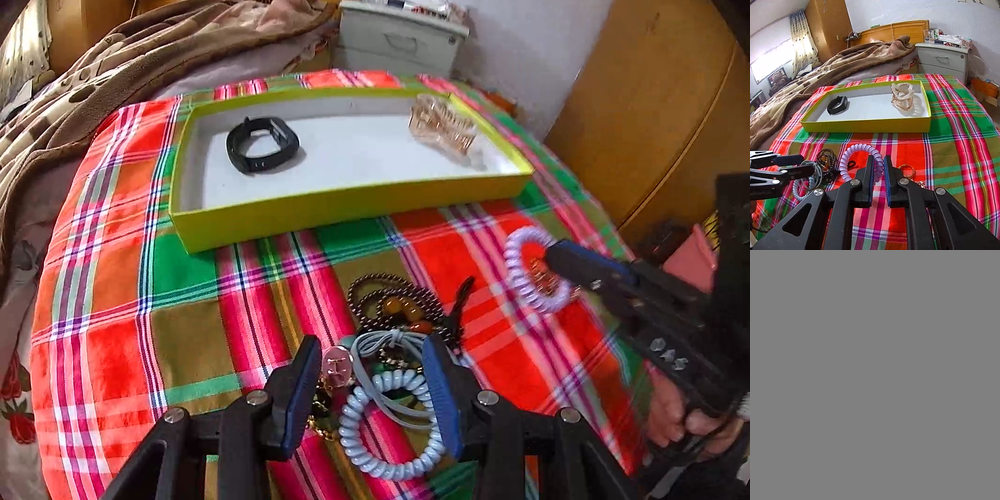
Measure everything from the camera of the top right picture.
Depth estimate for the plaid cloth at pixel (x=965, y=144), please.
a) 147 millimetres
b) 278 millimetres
a
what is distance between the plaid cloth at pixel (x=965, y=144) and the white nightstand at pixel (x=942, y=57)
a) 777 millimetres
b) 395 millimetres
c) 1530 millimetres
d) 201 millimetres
a
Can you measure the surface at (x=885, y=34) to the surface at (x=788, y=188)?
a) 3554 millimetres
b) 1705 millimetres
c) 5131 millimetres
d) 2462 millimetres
b
